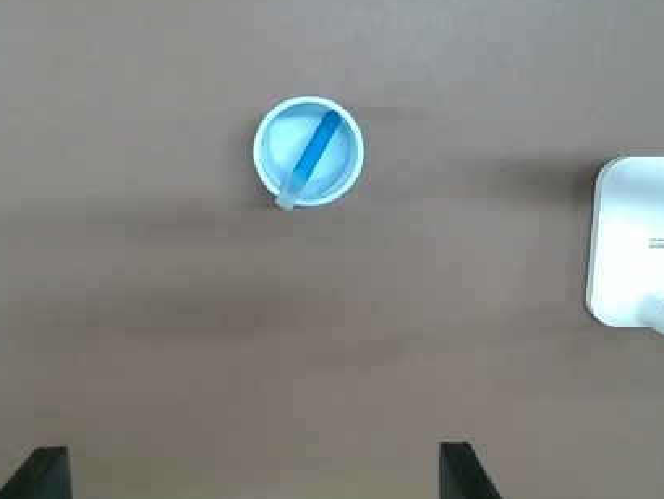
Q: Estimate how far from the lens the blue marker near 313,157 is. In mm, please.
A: The estimated depth of the blue marker near 313,157 from the camera is 543 mm.
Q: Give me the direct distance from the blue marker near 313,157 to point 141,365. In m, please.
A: The estimated distance from point 141,365 to the blue marker near 313,157 is 0.298 m.
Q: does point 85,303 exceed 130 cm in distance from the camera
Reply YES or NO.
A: NO
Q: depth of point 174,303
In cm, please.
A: Point 174,303 lies at roughly 64.3 cm from the camera.
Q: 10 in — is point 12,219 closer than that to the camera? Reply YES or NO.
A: NO
